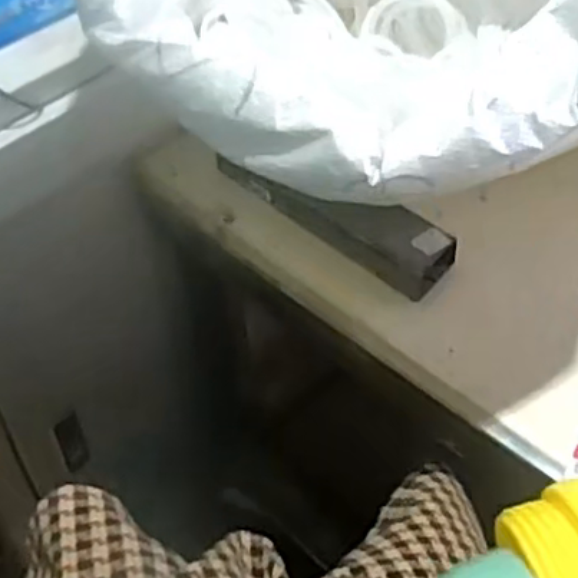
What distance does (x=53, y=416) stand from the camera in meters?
0.82

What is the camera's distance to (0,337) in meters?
0.71

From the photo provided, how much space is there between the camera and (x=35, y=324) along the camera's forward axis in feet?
2.41

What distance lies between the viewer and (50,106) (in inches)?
23.81

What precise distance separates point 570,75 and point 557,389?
0.22 metres

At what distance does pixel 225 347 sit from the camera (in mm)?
826

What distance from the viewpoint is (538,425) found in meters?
0.53

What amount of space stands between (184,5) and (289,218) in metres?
0.20

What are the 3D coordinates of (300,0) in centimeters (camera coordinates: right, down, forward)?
(0.7, -19.7, 56.8)

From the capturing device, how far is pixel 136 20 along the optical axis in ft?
1.50

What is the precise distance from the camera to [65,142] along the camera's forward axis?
62.5 cm

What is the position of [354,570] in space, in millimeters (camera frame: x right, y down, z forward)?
(35, 138, 460)

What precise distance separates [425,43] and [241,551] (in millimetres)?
334

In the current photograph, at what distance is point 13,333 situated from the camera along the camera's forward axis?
72.1 centimetres

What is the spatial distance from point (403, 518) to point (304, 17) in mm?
320

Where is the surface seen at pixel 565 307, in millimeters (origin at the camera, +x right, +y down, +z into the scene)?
(191, 12, 589)
